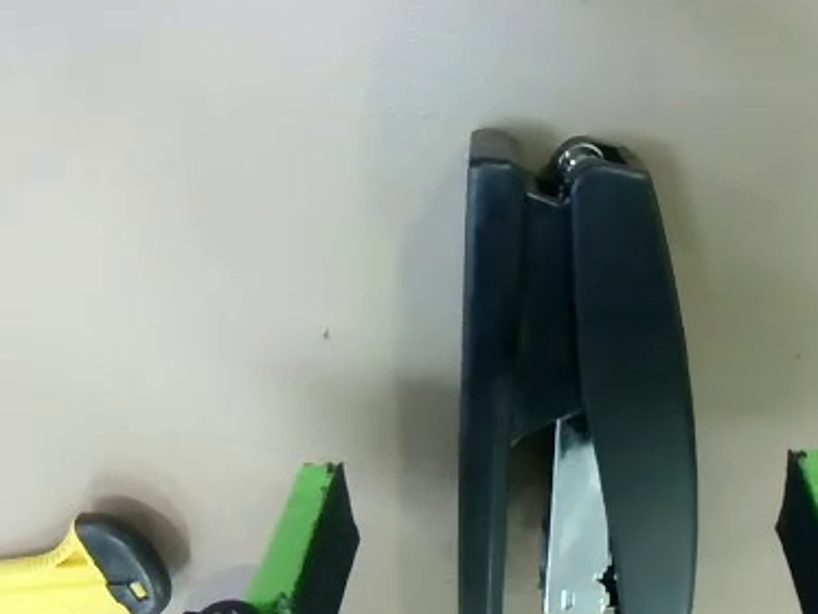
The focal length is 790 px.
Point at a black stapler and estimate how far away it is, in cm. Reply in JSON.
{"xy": [573, 391], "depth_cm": 14.9}
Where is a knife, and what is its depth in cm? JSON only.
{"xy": [31, 573], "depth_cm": 19.8}
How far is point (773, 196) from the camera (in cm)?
16.2
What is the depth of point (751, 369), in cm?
17.6
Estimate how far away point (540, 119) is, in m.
0.16
